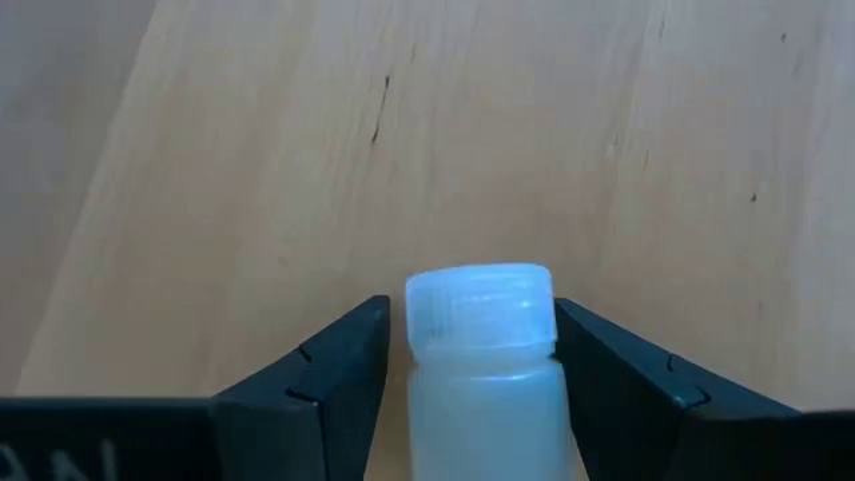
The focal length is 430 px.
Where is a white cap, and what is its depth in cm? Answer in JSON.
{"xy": [478, 306], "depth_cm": 8.5}
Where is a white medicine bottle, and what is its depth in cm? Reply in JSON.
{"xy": [490, 433], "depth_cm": 8.2}
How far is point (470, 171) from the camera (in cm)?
11.7
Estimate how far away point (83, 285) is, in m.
0.118
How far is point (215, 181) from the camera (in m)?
0.120
